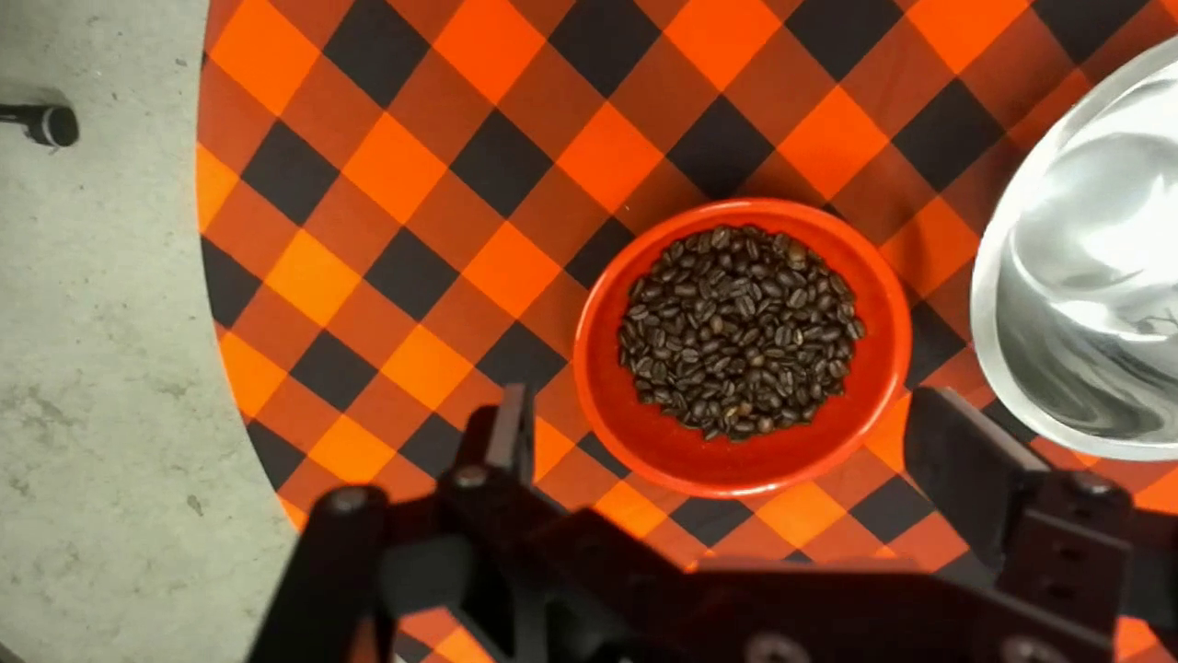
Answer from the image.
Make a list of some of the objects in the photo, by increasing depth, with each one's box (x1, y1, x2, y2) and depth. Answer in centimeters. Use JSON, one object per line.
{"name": "coffee bean", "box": [618, 226, 866, 444], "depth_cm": 35.0}
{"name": "shiny metal bowl", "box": [971, 38, 1178, 460], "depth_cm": 35.3}
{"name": "red bowl", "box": [573, 199, 912, 497], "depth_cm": 36.9}

